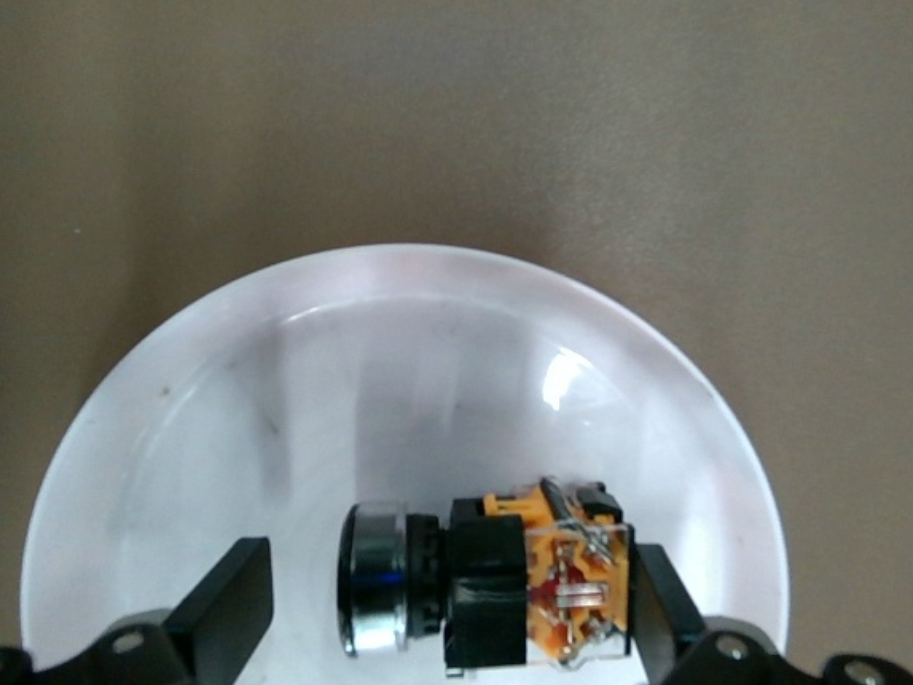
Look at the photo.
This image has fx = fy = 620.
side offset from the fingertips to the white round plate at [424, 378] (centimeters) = left 0.8
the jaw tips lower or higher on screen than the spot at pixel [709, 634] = higher
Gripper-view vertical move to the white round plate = up
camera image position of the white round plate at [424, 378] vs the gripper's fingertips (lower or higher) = higher
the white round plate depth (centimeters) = 15.7
